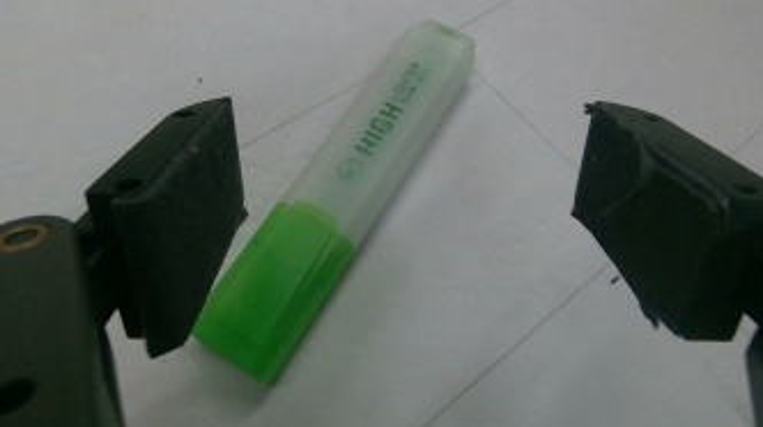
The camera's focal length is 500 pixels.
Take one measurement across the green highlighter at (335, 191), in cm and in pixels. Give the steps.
True size: about 2.3 cm
Opposite edges: (303, 170), (375, 216)
Size in pixels = sqrt((375 - 303)^2 + (216 - 170)^2) = 85 px
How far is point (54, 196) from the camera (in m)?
0.143
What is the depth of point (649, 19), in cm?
18.6
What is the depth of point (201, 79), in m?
0.166
